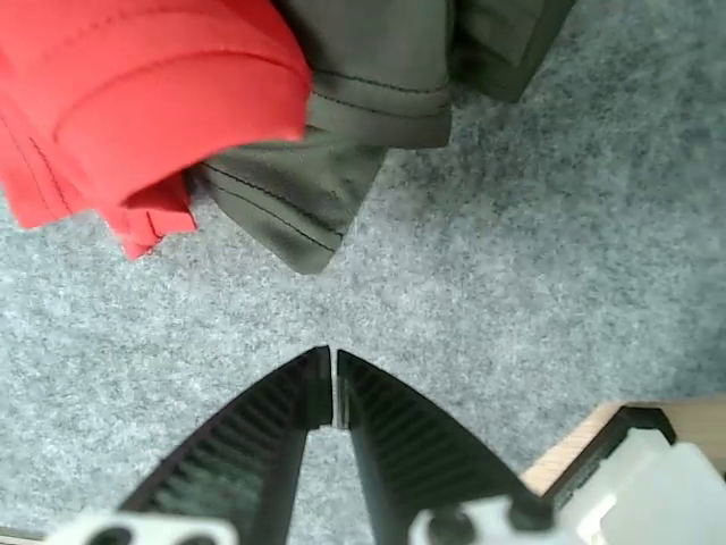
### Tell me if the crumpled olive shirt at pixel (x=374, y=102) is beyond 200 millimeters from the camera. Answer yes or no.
No

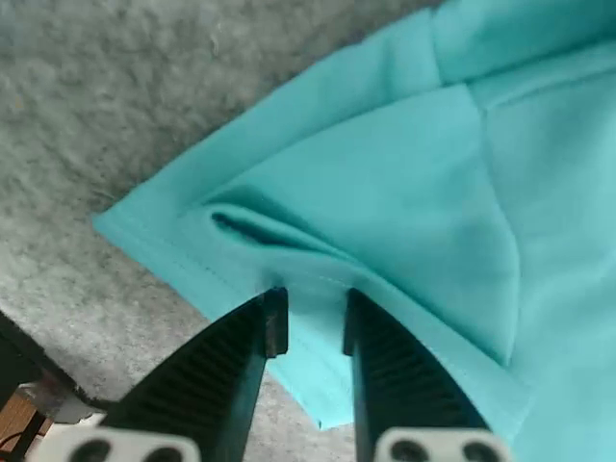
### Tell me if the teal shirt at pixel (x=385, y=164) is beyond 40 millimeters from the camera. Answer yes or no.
Yes

